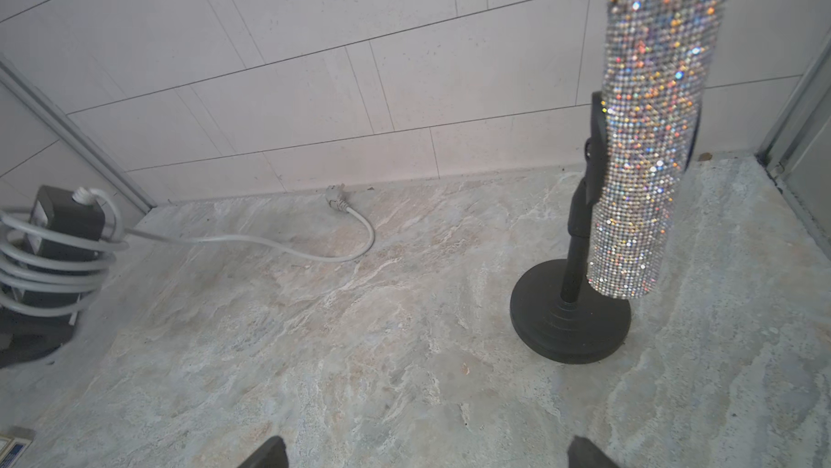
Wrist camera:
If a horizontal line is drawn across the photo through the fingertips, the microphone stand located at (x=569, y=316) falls above it.
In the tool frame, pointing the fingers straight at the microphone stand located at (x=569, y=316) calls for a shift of 137 mm right and 83 mm down.
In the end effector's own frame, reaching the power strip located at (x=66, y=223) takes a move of 288 mm left, 12 mm up and 169 mm forward.
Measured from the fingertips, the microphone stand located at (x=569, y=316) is 249 mm away.
